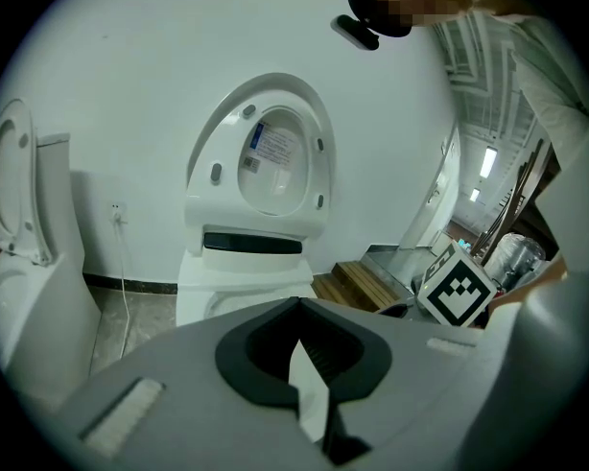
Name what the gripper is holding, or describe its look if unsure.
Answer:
A thin, white, pointed piece of something
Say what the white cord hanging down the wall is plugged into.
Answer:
A wall outlet
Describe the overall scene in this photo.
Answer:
A gripper faces a white toilet with its lid and seat raised against a plain pale wall, with another toilet partly visible at the left. To the right are wooden steps or slats, a cube with a black-and-white marker pattern, and assorted clutter. Beyond them is a larger indoor space with bright ceiling lights.
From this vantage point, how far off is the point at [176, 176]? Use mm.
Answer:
~385 mm.
